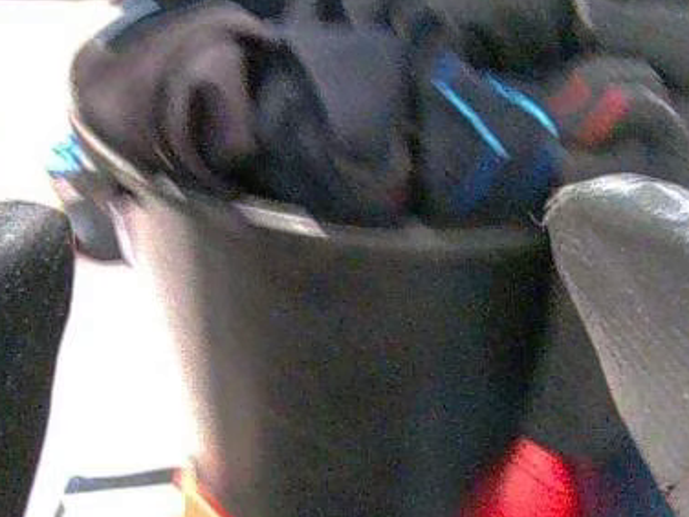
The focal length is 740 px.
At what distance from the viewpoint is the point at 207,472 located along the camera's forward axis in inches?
18.23

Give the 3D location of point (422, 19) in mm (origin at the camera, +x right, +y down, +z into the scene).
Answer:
(30, -93, 290)

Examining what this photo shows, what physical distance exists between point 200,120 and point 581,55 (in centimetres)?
14.5

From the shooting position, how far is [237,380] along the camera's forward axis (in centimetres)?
35.5

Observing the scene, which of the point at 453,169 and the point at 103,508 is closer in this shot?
the point at 453,169

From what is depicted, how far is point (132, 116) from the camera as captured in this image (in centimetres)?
27.6

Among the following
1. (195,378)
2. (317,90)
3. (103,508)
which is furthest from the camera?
(103,508)

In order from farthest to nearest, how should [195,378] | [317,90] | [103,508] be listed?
[103,508], [195,378], [317,90]

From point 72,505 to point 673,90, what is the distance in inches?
37.84

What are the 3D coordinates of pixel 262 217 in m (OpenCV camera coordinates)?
(-0.029, -0.014, 0.257)

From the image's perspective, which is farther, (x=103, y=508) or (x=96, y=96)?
(x=103, y=508)

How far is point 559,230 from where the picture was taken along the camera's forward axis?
107 millimetres

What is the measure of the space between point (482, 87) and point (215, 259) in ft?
0.383

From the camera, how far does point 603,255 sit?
0.095 metres

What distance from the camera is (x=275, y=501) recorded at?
43.2cm

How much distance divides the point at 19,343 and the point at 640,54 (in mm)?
271

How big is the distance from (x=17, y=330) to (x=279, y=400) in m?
0.287

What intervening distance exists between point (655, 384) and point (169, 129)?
210mm

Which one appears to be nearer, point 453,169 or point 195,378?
point 453,169

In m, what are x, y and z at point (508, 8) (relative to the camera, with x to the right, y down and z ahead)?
(0.062, -0.095, 0.287)

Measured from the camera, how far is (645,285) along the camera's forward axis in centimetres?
8.6

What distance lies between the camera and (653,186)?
0.305 ft

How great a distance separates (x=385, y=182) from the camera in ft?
0.822
